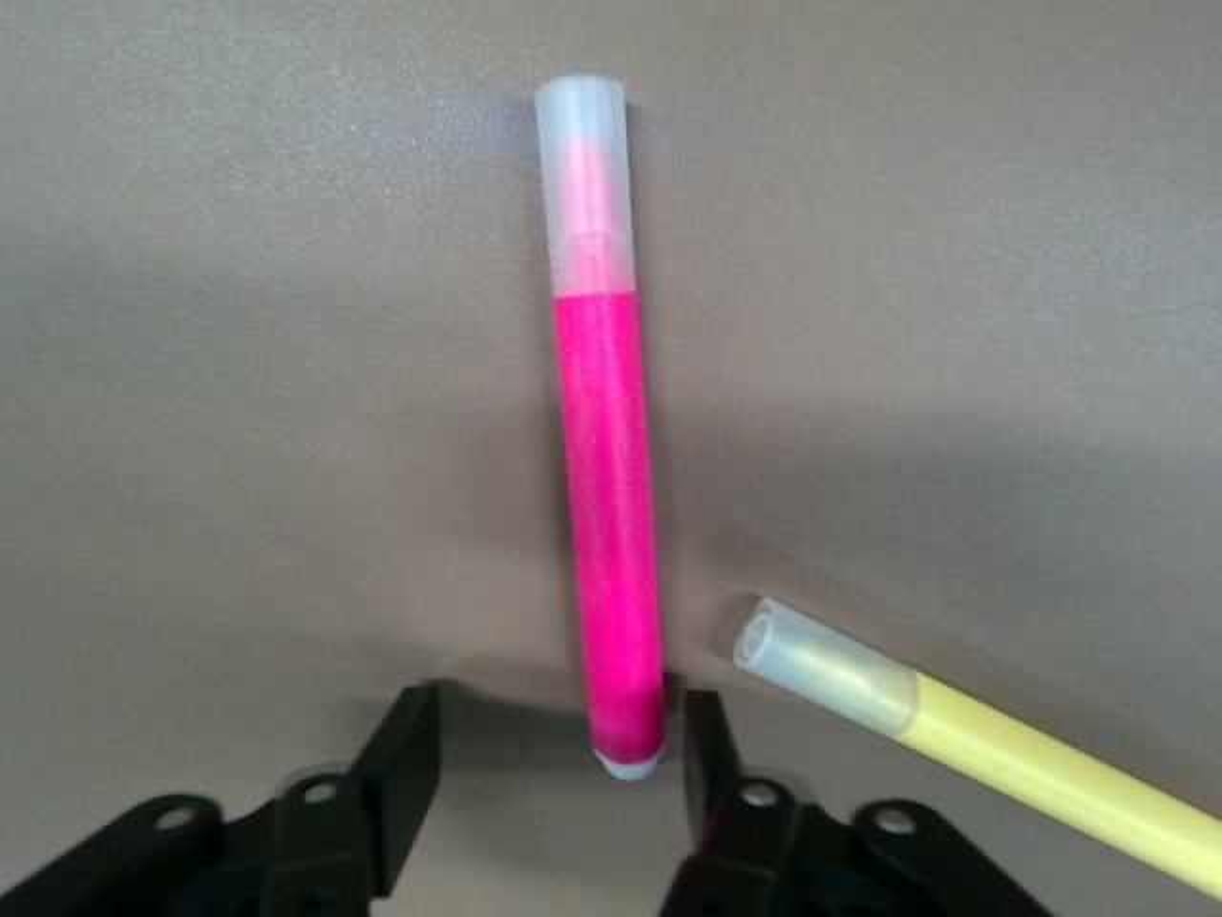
I'm curious how wide the magenta-pink pen @ (583, 132) is. -> I'd estimate 0.015 m.
How big is the magenta-pink pen @ (583, 132) along its longest side? -> I'd put the magenta-pink pen @ (583, 132) at 0.131 m.
Of the yellow pen @ (787, 648) and the magenta-pink pen @ (583, 132), which is a longer way from the camera? -> Looks like the yellow pen.
